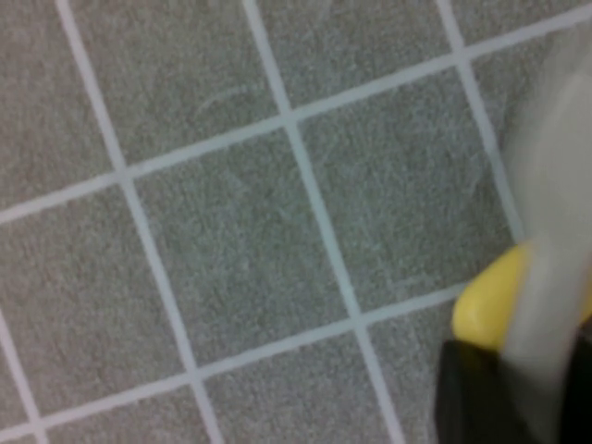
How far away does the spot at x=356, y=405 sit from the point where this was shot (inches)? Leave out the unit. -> 5.2
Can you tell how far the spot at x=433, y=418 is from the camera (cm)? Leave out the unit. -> 13.2
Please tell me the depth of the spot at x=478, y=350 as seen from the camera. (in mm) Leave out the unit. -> 110
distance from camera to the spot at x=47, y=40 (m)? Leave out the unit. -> 0.130
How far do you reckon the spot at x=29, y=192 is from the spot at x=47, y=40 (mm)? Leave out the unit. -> 35
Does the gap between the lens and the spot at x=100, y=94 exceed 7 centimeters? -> yep
